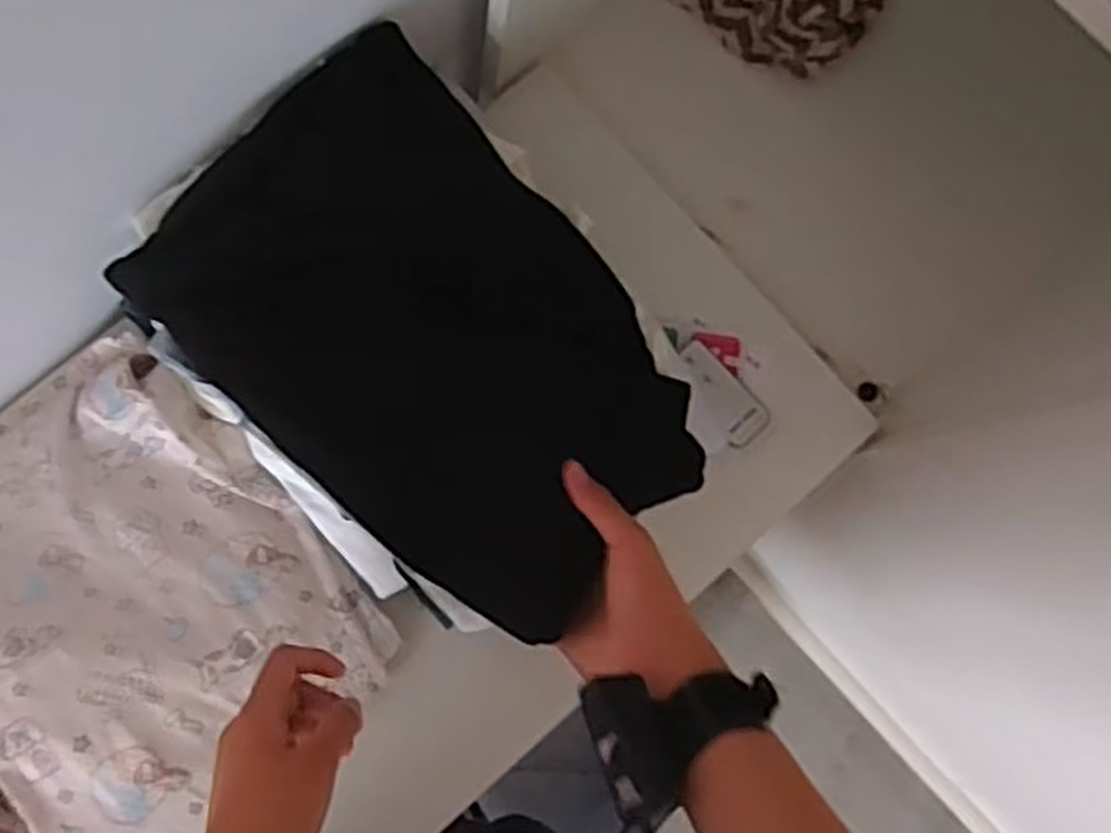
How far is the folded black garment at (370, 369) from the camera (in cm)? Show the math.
Opposite edges: (182, 192), (593, 604)
Actual span ≈ 39.0 cm
Span in the image = √((593 - 182)² + (604 - 192)²) = 582 px
Focal length ≈ 980 px
Depth = focal length · actual span / span in the image = 980 · 39.0 / 582 = 65.7 cm
